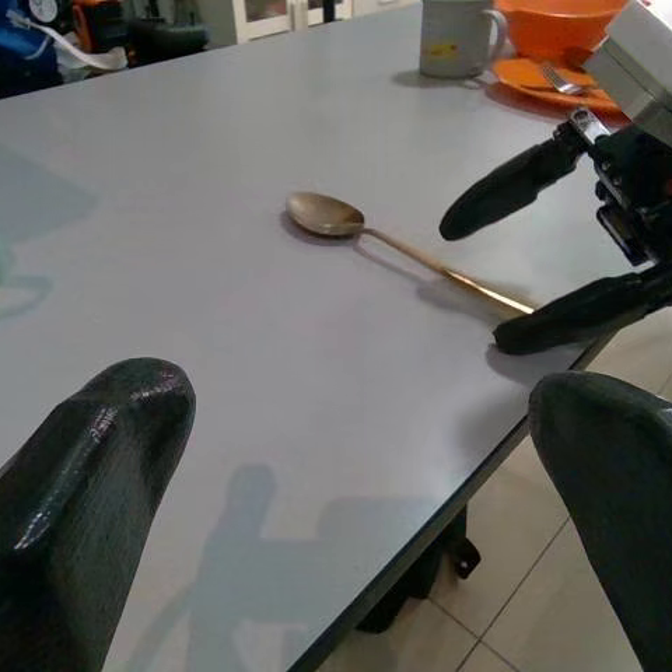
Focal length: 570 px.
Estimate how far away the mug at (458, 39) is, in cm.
61.2
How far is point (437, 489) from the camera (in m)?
0.20
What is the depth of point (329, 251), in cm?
33.0
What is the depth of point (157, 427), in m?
0.09
